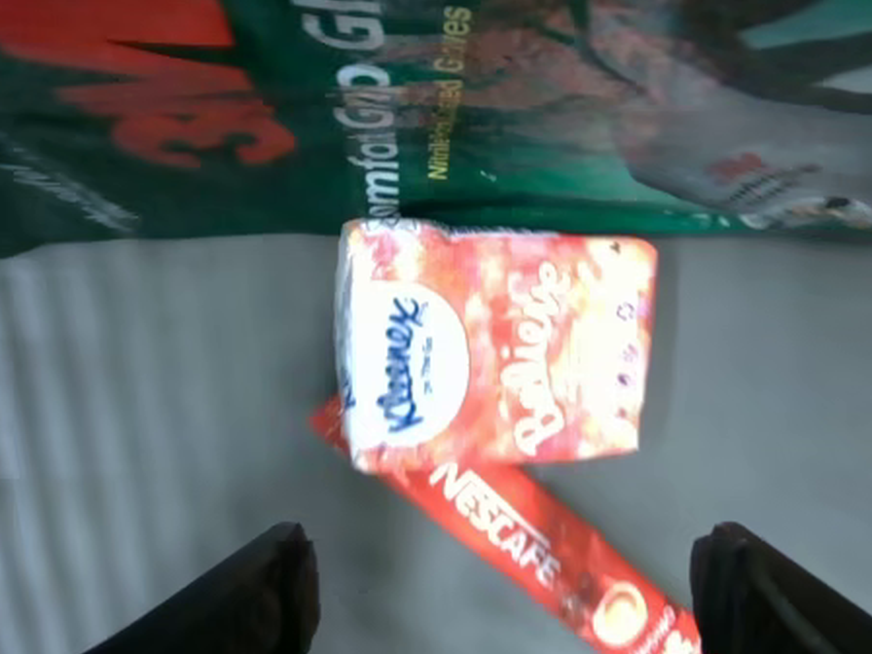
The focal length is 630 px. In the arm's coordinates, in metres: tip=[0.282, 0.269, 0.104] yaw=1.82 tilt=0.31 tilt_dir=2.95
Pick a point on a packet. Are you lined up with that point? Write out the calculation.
Packet: at (493, 320)
Where the gripper would land: (478, 443)
Offset right in the image: about 0.003 m
Offset up in the image: about 0.028 m
Image right, in the arm's axes = (cos(yaw), sin(yaw)) = (cos(1.82), sin(1.82)) = (-0.247, 0.969)
Image up, in the arm's axes = (-sin(yaw), cos(yaw)) = (-0.969, -0.247)
Move = offset right * image right + offset up * image up = 0.003 * (-0.247, 0.969) + 0.028 * (-0.969, -0.247) = (-0.028, -0.004) m
Target = tip + move = (0.282, 0.269) + (-0.028, -0.004) = (0.254, 0.265) m
Length of the move = sqrt((-0.028)^2 + (-0.004)^2) = 0.028 m
Lined up (within 0.02 m)? 0.028 >= 0.02, so no
